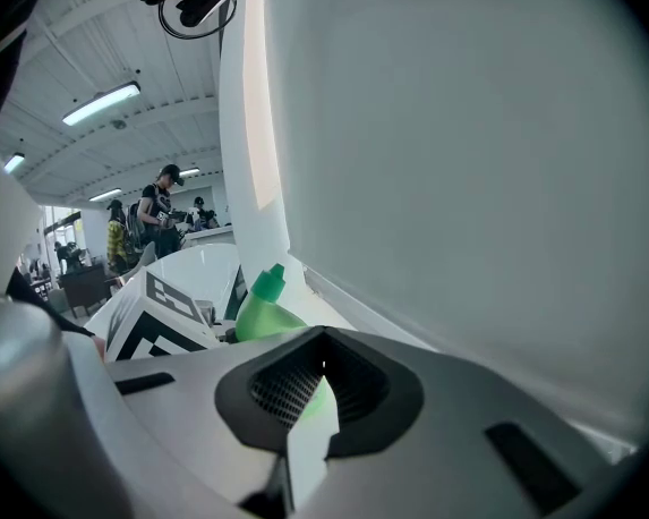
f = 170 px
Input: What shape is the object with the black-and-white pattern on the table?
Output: It is shaped like a cube or box.
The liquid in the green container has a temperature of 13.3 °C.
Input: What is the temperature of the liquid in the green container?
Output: 13.3 °C
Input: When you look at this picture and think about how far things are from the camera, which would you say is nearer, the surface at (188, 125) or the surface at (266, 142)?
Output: the surface at (266, 142)
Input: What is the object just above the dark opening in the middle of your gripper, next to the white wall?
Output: A green plastic bottle
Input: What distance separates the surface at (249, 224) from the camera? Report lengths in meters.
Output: approx. 0.527 m
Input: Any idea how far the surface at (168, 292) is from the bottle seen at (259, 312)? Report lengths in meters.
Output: approx. 0.093 m
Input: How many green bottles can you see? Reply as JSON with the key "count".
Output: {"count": 1}
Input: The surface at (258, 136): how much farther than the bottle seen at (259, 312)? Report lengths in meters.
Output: approx. 0.280 m
